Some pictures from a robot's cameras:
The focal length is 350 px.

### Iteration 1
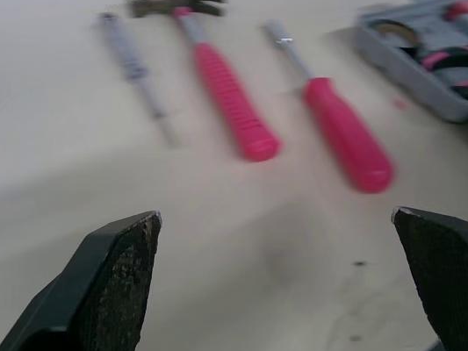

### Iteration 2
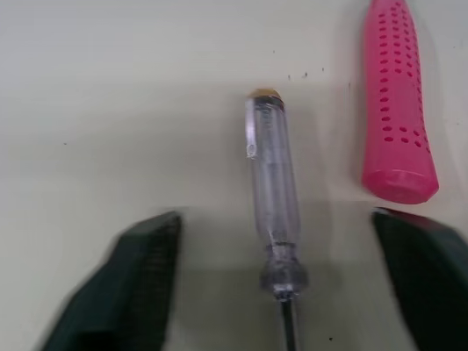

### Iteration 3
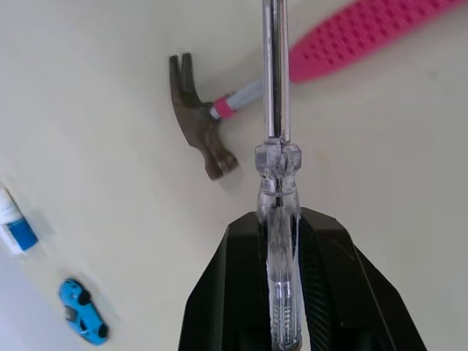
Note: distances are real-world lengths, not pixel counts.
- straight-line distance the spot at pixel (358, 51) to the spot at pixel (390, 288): 11.5cm
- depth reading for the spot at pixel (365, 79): 15.2cm
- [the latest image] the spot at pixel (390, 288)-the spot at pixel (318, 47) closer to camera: The spot at pixel (390, 288)
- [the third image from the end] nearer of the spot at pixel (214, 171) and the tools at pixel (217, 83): The spot at pixel (214, 171)
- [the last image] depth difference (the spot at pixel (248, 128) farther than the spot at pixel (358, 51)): 5.3cm
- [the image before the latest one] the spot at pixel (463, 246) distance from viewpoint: 6.8cm
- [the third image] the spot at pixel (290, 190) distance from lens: 9.2cm
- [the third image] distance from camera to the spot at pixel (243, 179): 22.0cm
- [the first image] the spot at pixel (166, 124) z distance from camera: 18.6cm
